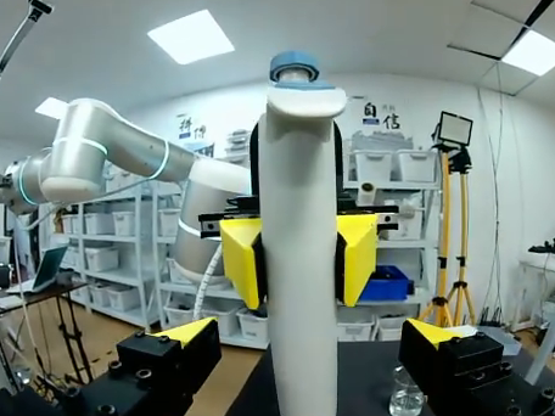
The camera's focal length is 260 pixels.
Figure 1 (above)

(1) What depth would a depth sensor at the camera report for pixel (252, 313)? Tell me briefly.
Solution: The scene depth at pixel (252, 313) is 199cm.
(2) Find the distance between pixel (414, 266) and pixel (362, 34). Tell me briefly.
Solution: The 3D distance between pixel (414, 266) and pixel (362, 34) comes to 212cm.
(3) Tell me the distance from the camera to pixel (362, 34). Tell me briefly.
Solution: The image puts pixel (362, 34) at a depth of 171cm.
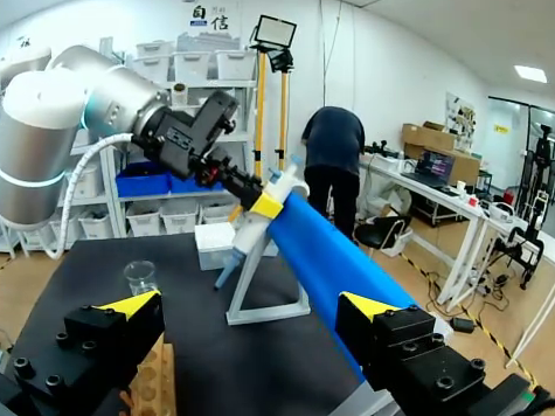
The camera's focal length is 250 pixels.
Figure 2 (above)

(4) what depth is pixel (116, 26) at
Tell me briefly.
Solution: The image puts pixel (116, 26) at a depth of 147cm.
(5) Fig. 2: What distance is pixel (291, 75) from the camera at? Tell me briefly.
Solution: The distance from the camera to pixel (291, 75) is 223cm.
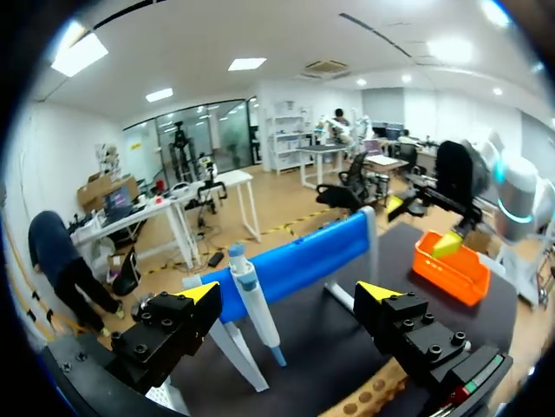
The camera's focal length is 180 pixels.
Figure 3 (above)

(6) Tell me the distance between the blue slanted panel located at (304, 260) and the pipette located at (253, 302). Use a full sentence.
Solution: The blue slanted panel located at (304, 260) and the pipette located at (253, 302) sit about 9cm from each other.
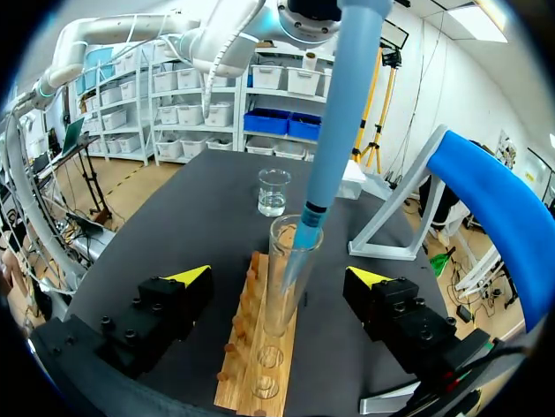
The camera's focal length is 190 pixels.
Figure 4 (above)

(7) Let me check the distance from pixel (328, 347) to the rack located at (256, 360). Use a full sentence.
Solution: The segment joining pixel (328, 347) and the rack located at (256, 360) has a length of 13cm.
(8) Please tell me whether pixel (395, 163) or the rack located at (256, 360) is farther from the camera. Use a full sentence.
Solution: Of the two, pixel (395, 163) and the rack located at (256, 360), the farther is pixel (395, 163).
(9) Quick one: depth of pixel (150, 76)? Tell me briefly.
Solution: The estimated depth of pixel (150, 76) from the camera is 135cm.
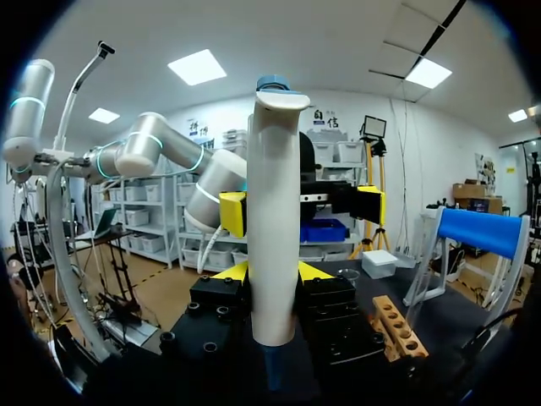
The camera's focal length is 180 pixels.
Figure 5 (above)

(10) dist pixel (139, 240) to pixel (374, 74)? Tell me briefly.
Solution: As the crow flies, pixel (139, 240) to pixel (374, 74) is 443cm.
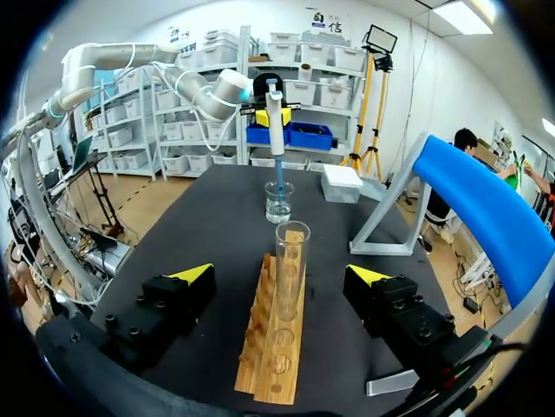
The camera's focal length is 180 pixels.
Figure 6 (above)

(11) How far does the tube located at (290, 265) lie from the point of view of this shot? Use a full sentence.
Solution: The distance from the camera to the tube located at (290, 265) is 11cm.
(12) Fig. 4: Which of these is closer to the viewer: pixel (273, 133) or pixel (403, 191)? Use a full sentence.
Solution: Checking pixel (273, 133) against pixel (403, 191), the one with less depth is pixel (403, 191).
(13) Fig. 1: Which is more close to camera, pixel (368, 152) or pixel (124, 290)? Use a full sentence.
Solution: Comparing pixel (368, 152) with pixel (124, 290), the nearer to the camera is pixel (368, 152).
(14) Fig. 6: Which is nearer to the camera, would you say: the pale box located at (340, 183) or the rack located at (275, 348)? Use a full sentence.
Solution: Between the pale box located at (340, 183) and the rack located at (275, 348), the one that comes first in depth is the rack.
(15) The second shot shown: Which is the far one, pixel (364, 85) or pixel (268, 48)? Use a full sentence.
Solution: Comparing how far pixel (364, 85) and pixel (268, 48) are from the camera, the farther is pixel (364, 85).
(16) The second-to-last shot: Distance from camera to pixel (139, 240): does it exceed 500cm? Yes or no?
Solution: no
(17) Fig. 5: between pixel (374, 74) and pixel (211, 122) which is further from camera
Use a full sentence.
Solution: Between pixel (374, 74) and pixel (211, 122), the greater distance from the camera belongs to pixel (211, 122).
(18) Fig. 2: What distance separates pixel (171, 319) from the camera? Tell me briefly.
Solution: From the lens, pixel (171, 319) is about 41cm away.
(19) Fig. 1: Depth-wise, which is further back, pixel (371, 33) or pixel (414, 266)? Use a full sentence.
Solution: Ranking pixel (371, 33) and pixel (414, 266) by depth, the farther comes out as pixel (414, 266).
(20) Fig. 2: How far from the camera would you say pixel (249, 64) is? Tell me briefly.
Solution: In camera coordinates, pixel (249, 64) has a depth of 161cm.
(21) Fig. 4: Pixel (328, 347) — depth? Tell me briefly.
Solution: Pixel (328, 347) sits 19cm from the camera.
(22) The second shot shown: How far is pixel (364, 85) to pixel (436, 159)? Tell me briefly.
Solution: The distance separating pixel (364, 85) and pixel (436, 159) is roughly 135cm.
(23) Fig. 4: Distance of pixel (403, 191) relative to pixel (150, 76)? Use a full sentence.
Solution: The direct distance between pixel (150, 76) and pixel (403, 191) works out to 250cm.
